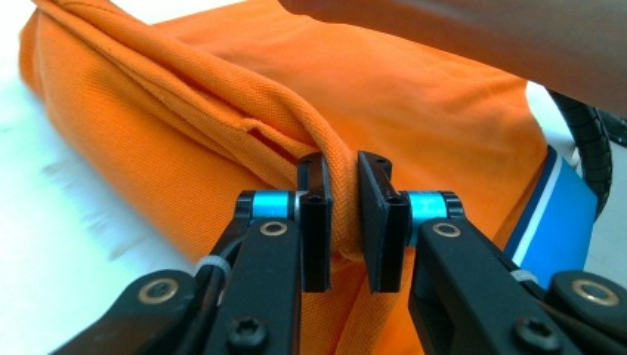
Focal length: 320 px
Prompt: Can you see whether pixel (201, 98) or pixel (447, 213) is farther from the camera? Return JSON.
Response: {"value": "pixel (201, 98)"}

Prompt: How much distance separates the camera from pixel (343, 224), in meters? Return JSON.
Response: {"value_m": 0.10}

Prompt: How far is pixel (164, 170) from where the picture was taken, in meters? Return JSON.
Response: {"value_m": 0.14}

Prompt: What's the distance from my viewpoint to pixel (95, 64), in meters? Return JSON.
Response: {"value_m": 0.15}

Prompt: Determine whether pixel (190, 227) is positioned at a distance of less than 0.099 meters from the camera. Return JSON.
Response: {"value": false}

